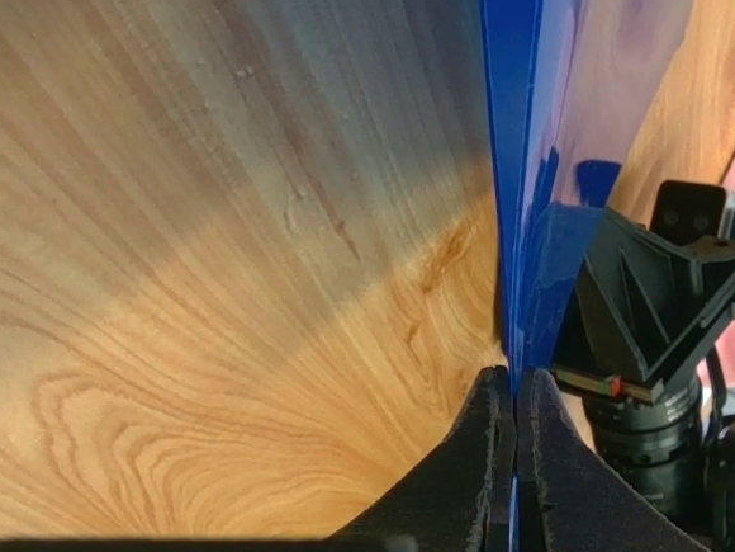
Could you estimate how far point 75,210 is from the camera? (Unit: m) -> About 0.183 m.
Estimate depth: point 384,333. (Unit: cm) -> About 29.9 cm.
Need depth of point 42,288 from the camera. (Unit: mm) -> About 185 mm.
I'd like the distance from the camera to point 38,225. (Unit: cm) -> About 17.8 cm.
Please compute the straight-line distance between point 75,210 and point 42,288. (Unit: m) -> About 0.018 m.
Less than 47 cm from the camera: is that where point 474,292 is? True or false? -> True.
